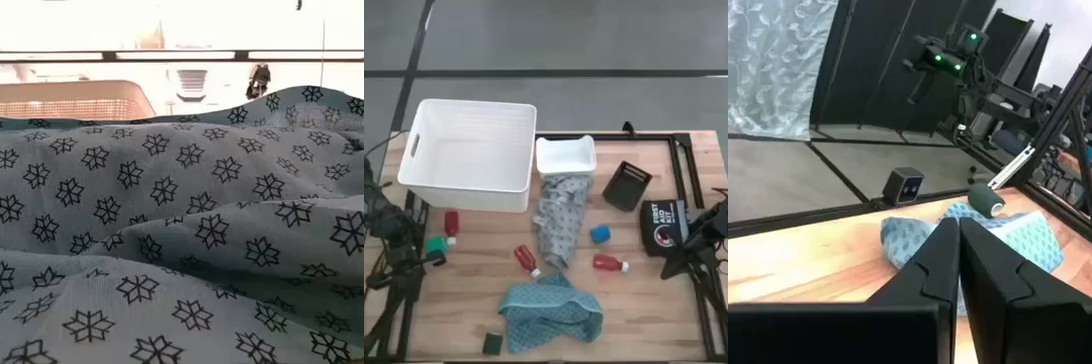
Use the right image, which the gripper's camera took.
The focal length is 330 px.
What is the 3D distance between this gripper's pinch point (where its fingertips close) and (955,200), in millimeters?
484

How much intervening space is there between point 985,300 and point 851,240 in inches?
12.73

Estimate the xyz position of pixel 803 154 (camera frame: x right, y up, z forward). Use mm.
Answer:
(-694, 183, 2219)

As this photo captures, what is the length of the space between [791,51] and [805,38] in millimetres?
120

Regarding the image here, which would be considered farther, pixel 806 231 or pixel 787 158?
pixel 787 158

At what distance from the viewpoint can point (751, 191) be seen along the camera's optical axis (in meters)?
1.680

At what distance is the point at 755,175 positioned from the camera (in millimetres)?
1811

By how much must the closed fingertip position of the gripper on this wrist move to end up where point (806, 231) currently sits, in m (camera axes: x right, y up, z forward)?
(-0.130, -0.035, 0.258)

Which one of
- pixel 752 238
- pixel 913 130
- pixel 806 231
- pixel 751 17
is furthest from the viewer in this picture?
pixel 913 130

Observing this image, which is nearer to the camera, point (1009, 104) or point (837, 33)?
point (1009, 104)

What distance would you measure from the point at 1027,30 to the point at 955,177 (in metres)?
1.721

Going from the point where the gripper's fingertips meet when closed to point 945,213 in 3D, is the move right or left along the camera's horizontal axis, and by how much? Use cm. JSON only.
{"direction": "right", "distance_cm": 3.8}

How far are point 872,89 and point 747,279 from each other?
256.5 cm

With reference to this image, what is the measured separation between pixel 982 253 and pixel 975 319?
18mm

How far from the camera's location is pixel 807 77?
86.70 inches

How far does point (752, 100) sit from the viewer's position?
2.138 metres

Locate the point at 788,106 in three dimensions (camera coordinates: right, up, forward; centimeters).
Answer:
(-79.5, 50.0, 224.0)

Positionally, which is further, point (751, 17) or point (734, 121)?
point (734, 121)

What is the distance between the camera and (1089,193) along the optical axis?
70.2 centimetres

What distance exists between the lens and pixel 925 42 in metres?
0.880

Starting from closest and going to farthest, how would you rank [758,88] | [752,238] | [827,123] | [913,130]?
[752,238], [758,88], [827,123], [913,130]

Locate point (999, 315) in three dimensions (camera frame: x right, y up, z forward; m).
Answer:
(0.018, -0.026, 0.064)

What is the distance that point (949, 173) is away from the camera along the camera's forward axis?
2.988 m

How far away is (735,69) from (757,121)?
1.088 feet

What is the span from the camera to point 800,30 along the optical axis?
6.732ft

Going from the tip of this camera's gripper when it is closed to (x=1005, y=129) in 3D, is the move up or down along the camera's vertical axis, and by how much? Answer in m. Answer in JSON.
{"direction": "up", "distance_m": 0.161}

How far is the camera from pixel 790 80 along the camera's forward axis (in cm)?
216.7
